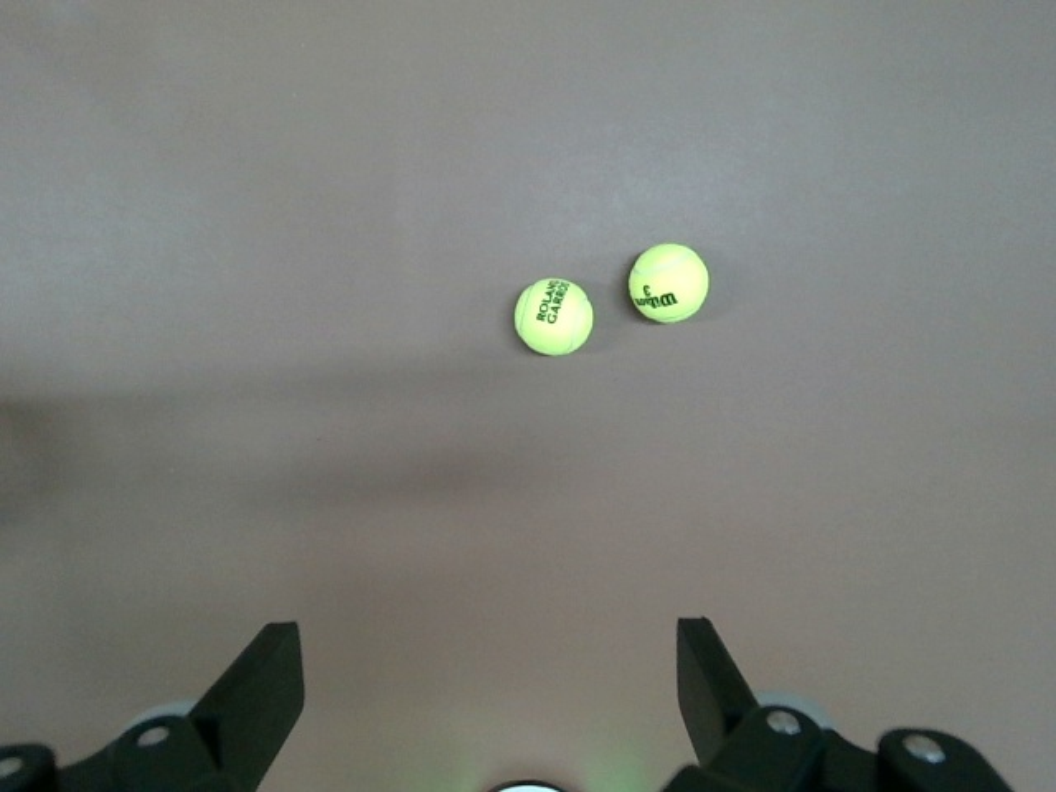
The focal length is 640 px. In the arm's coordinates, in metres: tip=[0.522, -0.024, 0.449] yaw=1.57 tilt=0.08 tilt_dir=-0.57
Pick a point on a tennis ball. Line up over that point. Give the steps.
Tennis ball: pixel (669, 273)
Spot straight below the gripper: (536, 373)
Error right in the picture ≈ 0.114 m
Error up in the picture ≈ 0.092 m
Picture right, in the arm's axes = (cos(yaw), sin(yaw)) = (cos(1.57), sin(1.57)) = (0.001, 1.000)
Picture up, in the arm's axes = (-sin(yaw), cos(yaw)) = (-1.000, 0.001)
Move = error right * picture right + error up * picture up = 0.114 * (0.001, 1.000) + 0.092 * (-1.000, 0.001) = (-0.092, 0.114) m
Goal = tip + move = (0.522, -0.024) + (-0.092, 0.114) = (0.430, 0.090) m
Length of the move = sqrt((-0.092)^2 + 0.114^2) = 0.146 m
Lined up before moving (within 0.02 m)? 0.146 >= 0.02, so no
